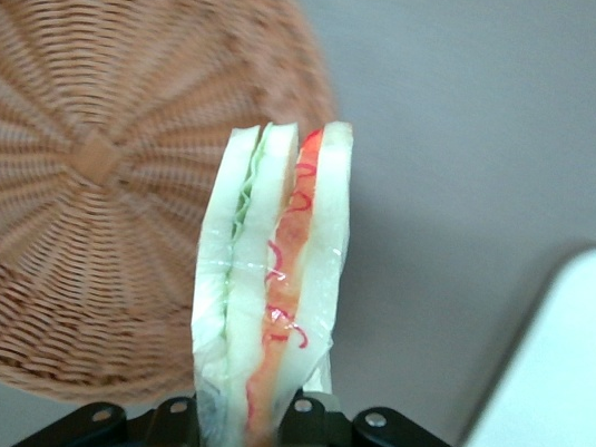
which farther the spot at pixel x=593, y=396 or the spot at pixel x=245, y=193 ... The spot at pixel x=593, y=396
the spot at pixel x=206, y=251 camera depth ... 14.0 cm
measured depth of the tray near x=578, y=385 ... 29.5 cm
the sandwich near x=273, y=295 z distance from camera ... 13.1 cm
depth of the basket near x=68, y=184 ... 27.7 cm
more remote of the spot at pixel x=51, y=156 and the spot at pixel x=332, y=309 ... The spot at pixel x=51, y=156
